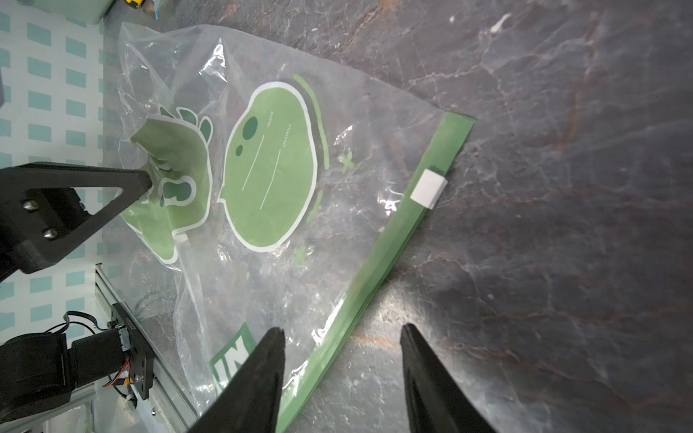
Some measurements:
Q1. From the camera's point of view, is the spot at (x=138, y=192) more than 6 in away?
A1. Yes

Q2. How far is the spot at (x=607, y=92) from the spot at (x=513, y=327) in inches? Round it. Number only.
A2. 3

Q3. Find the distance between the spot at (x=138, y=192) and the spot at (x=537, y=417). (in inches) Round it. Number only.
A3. 11

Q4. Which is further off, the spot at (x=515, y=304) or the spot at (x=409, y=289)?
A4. spot at (x=409, y=289)

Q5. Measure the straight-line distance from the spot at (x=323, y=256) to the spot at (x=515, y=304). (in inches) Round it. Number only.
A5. 4

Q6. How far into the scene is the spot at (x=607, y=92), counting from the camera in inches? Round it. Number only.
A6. 3

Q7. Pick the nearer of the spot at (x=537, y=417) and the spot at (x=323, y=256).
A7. spot at (x=537, y=417)

